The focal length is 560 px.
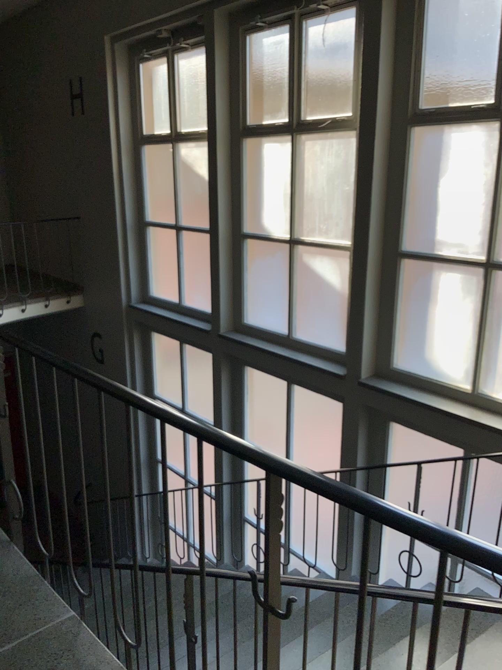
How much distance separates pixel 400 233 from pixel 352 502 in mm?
3044

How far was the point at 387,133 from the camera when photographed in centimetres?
362

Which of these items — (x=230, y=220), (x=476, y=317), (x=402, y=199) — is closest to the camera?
(x=476, y=317)

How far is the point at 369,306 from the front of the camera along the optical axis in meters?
3.92

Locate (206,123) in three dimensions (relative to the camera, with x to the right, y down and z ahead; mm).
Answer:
(-397, -1831, 4898)

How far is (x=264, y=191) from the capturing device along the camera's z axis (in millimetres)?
4887

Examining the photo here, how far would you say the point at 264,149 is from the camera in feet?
15.6

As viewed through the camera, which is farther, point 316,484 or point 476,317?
point 476,317

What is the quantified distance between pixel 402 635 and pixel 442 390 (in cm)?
150

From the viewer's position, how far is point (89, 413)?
162cm

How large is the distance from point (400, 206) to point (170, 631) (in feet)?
9.57

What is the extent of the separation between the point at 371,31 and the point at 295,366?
2.47 m

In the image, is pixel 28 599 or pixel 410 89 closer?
pixel 28 599

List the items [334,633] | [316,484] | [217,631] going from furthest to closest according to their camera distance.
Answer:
[217,631] > [334,633] > [316,484]

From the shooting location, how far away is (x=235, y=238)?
195 inches

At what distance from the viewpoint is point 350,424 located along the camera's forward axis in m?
4.23

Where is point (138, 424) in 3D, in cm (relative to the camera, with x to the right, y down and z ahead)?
(-29, 23, 143)

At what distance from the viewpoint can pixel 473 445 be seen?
3.54m

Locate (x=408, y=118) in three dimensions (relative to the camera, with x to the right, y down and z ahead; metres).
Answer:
(0.99, -1.37, 3.56)

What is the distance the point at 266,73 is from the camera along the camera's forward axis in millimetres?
4477

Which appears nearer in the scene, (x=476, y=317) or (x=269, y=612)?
(x=269, y=612)

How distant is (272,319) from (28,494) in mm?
3160

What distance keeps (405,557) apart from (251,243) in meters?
2.82
